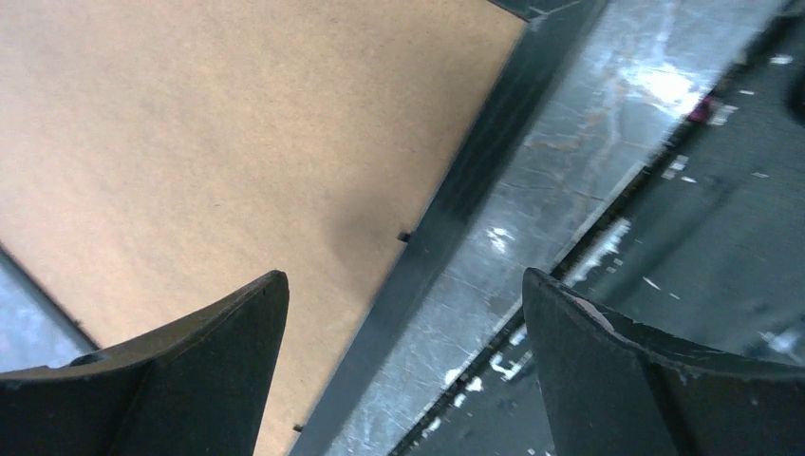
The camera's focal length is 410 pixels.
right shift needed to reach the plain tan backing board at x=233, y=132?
no
